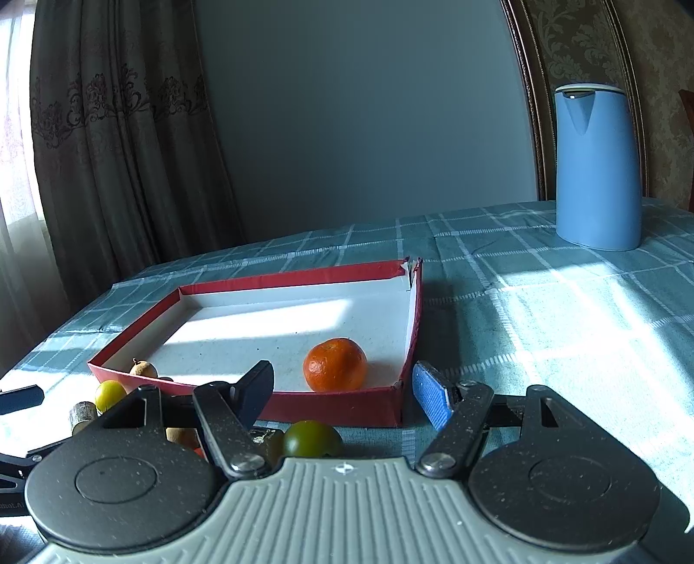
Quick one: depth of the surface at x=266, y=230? approx. 138.5 cm
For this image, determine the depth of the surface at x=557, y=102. approx. 33.4 cm
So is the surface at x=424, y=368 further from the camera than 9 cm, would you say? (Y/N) Y
